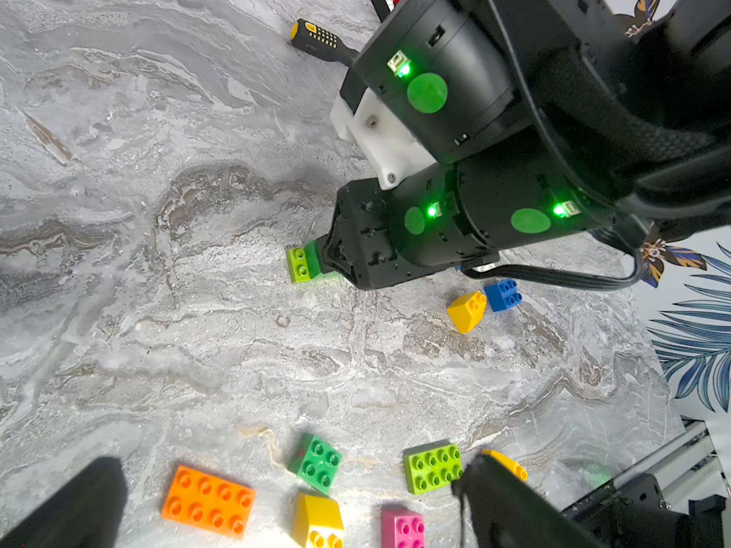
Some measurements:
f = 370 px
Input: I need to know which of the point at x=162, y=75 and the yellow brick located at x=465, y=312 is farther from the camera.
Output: the yellow brick located at x=465, y=312
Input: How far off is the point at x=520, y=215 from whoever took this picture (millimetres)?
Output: 190 mm
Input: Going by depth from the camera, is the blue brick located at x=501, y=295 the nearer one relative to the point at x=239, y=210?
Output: no
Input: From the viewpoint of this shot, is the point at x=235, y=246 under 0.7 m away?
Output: yes
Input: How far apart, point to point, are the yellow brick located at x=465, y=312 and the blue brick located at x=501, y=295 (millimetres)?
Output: 69 mm
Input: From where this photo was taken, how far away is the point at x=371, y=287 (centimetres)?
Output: 25.0 cm
